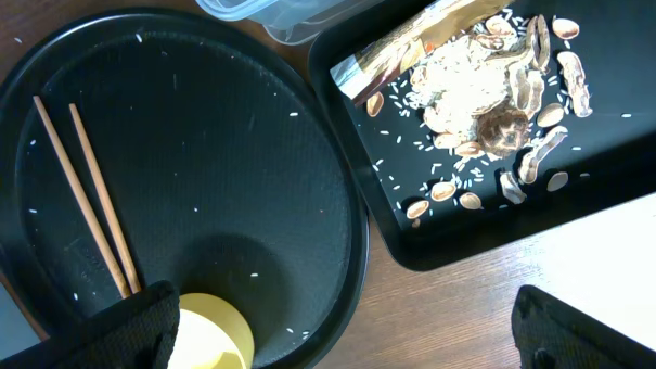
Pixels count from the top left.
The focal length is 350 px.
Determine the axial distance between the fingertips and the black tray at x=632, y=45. ~18.8 centimetres
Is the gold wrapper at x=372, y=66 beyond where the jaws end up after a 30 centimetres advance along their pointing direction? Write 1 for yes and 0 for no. 0
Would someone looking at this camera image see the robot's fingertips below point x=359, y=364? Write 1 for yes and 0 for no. 0
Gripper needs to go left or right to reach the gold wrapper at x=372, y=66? Right
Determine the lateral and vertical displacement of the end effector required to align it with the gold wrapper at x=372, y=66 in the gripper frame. 1.9 centimetres to the right and 3.6 centimetres up
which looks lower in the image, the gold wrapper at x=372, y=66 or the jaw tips The jaw tips
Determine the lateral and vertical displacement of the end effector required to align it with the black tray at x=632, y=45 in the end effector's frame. 20.0 centimetres to the right and 5.1 centimetres up
